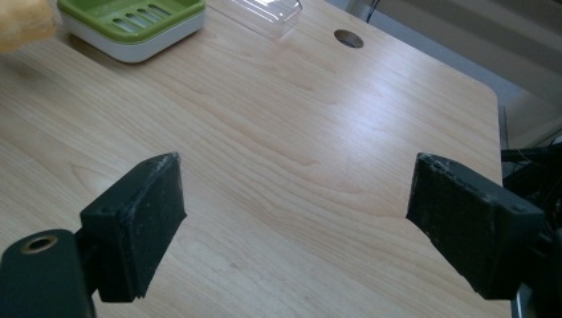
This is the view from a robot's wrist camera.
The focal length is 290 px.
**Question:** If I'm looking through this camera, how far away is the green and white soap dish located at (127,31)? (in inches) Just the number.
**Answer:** 11.9

